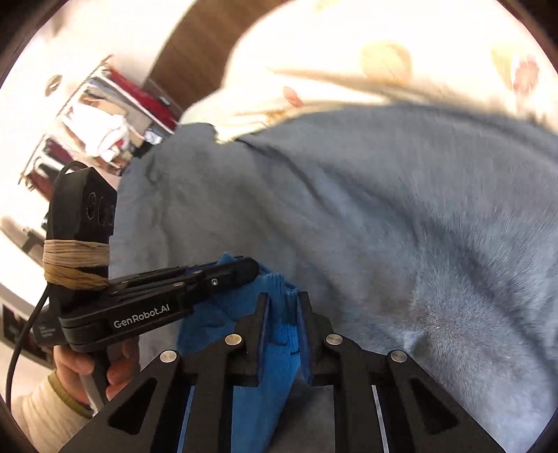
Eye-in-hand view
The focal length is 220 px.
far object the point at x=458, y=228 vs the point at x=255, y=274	The point at x=255, y=274.
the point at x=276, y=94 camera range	216 mm.
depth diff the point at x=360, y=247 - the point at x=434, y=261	34 mm.
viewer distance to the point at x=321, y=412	102 mm.
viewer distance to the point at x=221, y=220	248 mm.
